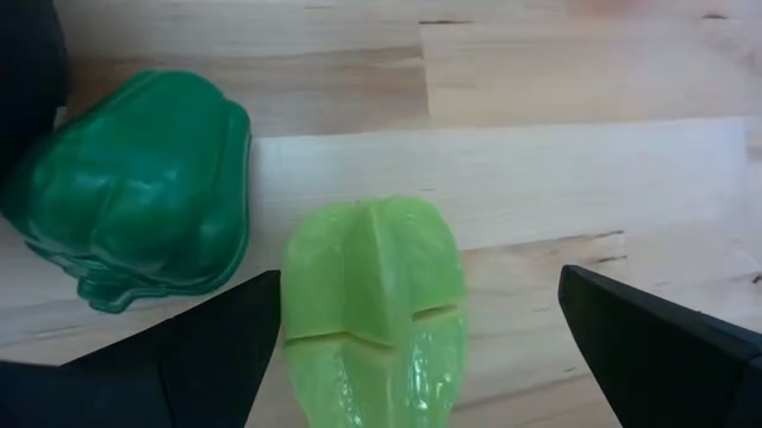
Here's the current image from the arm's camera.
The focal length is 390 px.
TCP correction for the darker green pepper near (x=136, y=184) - 6.0cm to the left; 3.5cm up
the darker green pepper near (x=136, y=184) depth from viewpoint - 7.7cm
